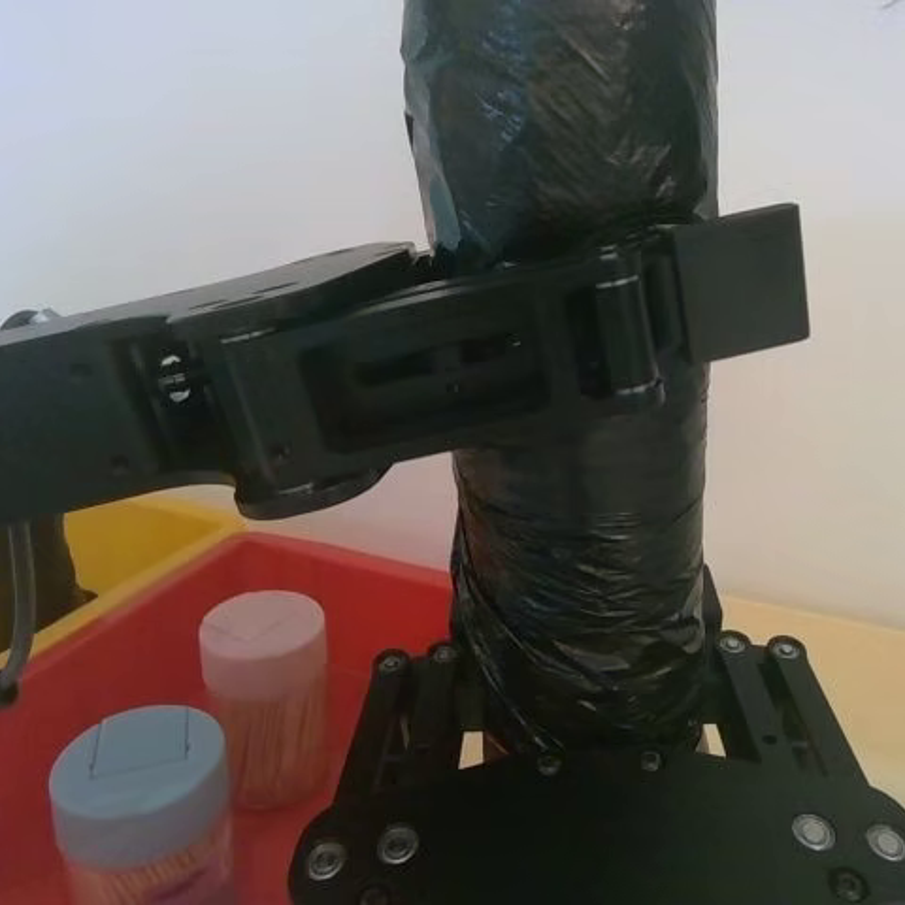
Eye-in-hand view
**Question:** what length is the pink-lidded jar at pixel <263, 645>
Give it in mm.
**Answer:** ~90 mm

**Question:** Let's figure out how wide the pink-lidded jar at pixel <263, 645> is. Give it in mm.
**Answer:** ~45 mm

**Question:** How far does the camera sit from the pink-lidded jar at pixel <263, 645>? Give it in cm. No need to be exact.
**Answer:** ~29 cm

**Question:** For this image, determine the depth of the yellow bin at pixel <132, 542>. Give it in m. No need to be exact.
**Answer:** ~0.43 m

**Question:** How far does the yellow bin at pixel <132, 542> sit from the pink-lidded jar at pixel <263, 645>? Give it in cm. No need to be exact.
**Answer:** ~19 cm

